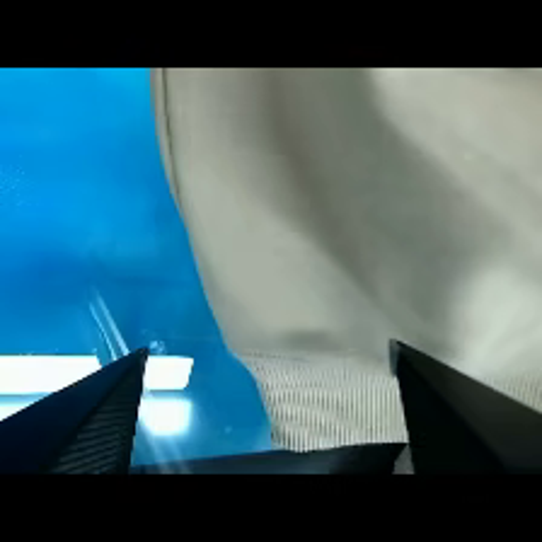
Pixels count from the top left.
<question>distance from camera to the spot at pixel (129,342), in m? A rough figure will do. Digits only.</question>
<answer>0.18</answer>
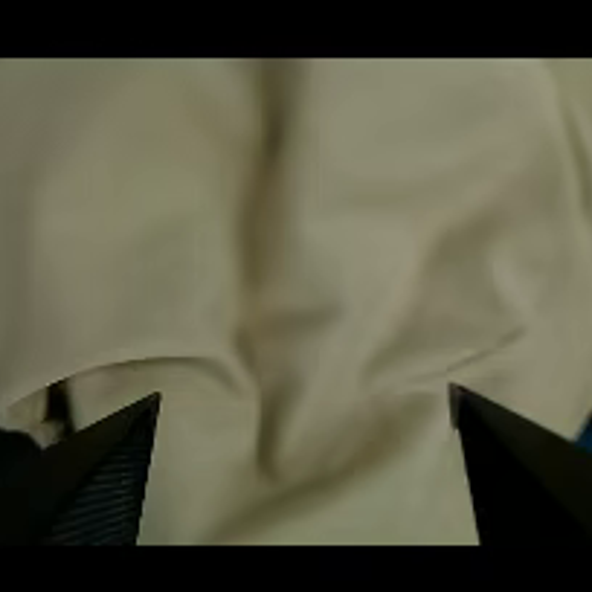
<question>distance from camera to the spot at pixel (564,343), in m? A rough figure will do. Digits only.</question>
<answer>0.36</answer>
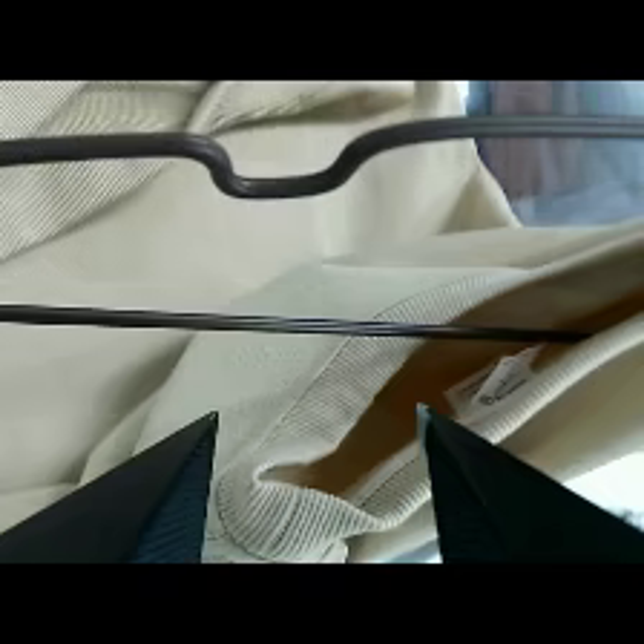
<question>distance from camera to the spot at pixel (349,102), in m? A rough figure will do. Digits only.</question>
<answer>0.38</answer>
